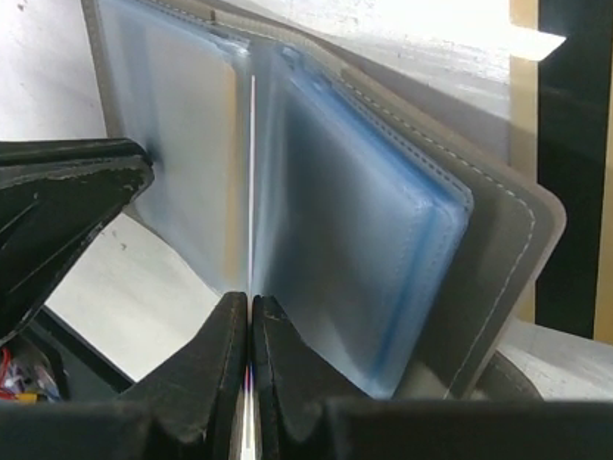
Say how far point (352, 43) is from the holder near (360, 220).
The 3D distance between point (352, 43) and the holder near (360, 220) comes to 4 cm.
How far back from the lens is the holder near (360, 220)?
Measured from the camera, the holder near (360, 220) is 12 cm away.
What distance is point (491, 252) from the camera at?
The estimated depth of point (491, 252) from the camera is 12 cm.
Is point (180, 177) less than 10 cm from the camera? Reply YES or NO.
NO
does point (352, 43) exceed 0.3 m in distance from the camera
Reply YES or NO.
NO
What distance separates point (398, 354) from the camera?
In this image, the depth of point (398, 354) is roughly 13 cm.
